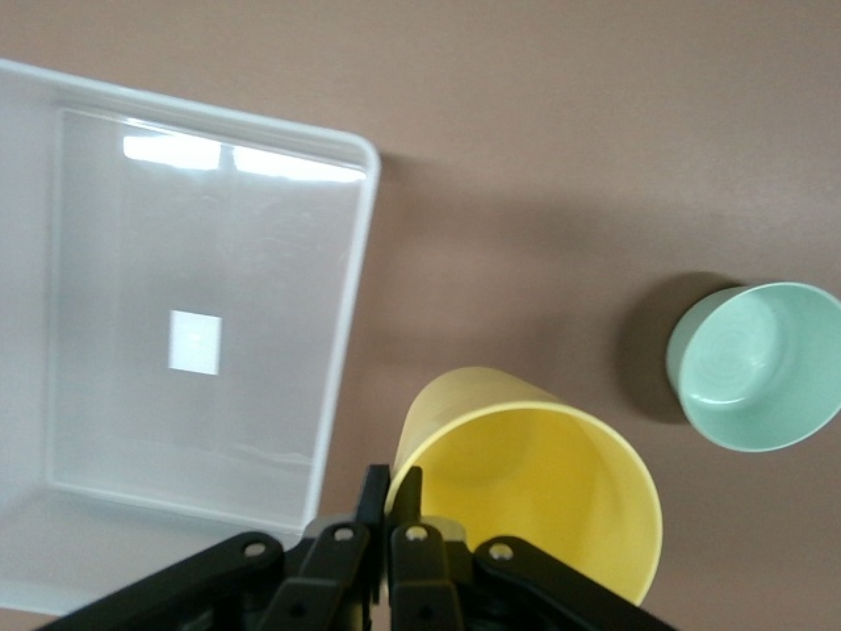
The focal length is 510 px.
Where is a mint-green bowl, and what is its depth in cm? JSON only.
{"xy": [754, 351], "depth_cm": 38.2}
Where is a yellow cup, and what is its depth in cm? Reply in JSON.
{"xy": [518, 463], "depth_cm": 21.7}
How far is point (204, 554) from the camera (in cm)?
10.8
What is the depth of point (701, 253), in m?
0.364
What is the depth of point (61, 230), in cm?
35.7
